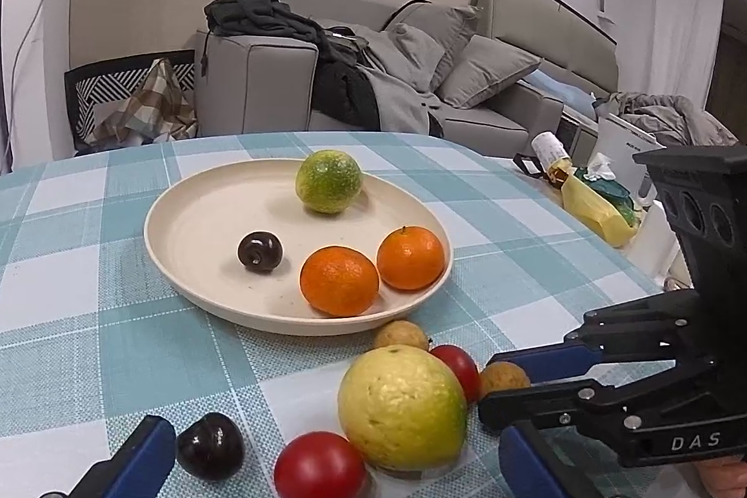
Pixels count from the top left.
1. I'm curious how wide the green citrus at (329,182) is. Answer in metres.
0.047 m
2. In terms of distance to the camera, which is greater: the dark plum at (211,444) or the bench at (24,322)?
the bench
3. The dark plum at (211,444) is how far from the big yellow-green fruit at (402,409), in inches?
2.6 in
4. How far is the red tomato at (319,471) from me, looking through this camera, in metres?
0.121 m
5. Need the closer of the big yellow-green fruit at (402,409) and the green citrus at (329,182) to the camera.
the big yellow-green fruit
